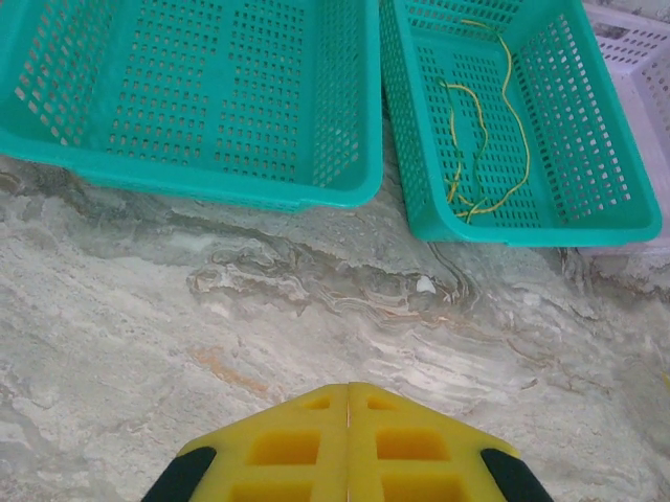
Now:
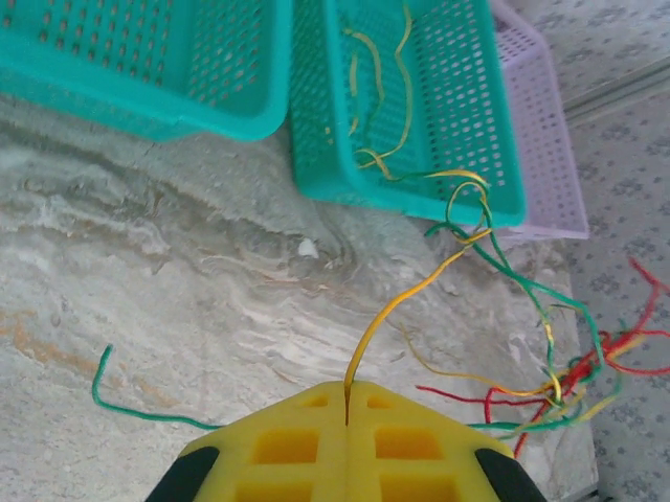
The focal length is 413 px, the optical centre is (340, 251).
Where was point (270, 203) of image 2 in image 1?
[387, 249]
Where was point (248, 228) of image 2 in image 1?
[370, 272]
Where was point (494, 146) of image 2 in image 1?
[614, 161]
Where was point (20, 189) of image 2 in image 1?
[209, 262]
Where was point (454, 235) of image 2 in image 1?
[586, 257]
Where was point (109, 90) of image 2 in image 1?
[255, 191]
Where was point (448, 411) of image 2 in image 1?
[599, 445]
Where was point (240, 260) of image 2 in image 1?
[365, 300]
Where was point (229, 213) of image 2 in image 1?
[353, 262]
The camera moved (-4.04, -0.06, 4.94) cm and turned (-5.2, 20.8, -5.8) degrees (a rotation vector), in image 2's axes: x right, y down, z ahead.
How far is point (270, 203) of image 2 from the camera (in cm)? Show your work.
Match in image 1: (387, 249)
Lens distortion: small
With the camera's turn undone = (387, 249) rotated by (5.2, -20.8, 5.8) degrees = (237, 208)
Disparity in x = 237 - 270 = -33 px
Pixels from centre = 237 - 340 = -103 px
Depth = (focal length * move right - pixels from centre * move ahead) / disparity = (413 * (-4.04) - (-103) * 4.94) / (-33) = (-1668.52 - (-508.82)) / (-33) = -1159.7 / (-33) = 35.1 cm
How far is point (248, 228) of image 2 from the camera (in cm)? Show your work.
Match in image 1: (370, 272)
Lens distortion: small
With the camera's turn undone = (370, 272) rotated by (5.2, -20.8, 5.8) degrees = (216, 229)
Disparity in x = 216 - 248 = -32 px
Pixels from centre = 216 - 340 = -124 px
Depth = (focal length * move right - pixels from centre * move ahead) / disparity = (413 * (-4.04) - (-124) * 4.94) / (-32) = (-1668.52 - (-612.56)) / (-32) = -1055.96 / (-32) = 33.0 cm
